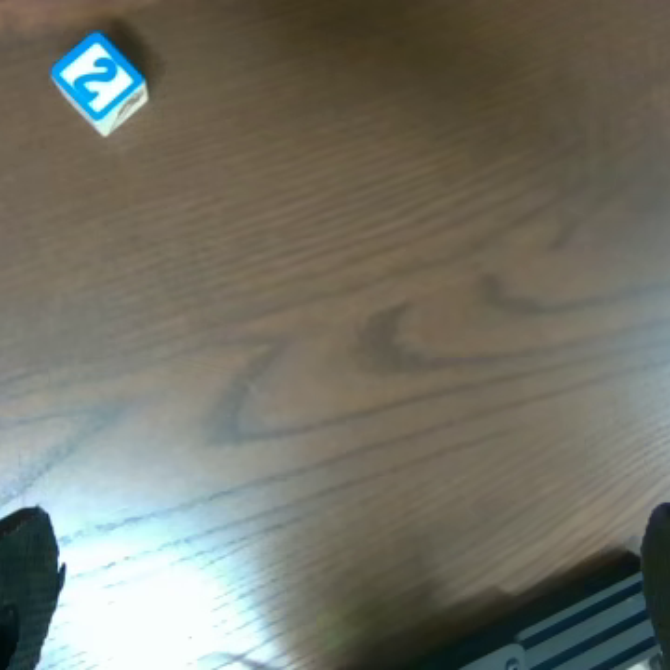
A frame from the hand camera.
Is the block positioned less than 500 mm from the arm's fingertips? Yes.
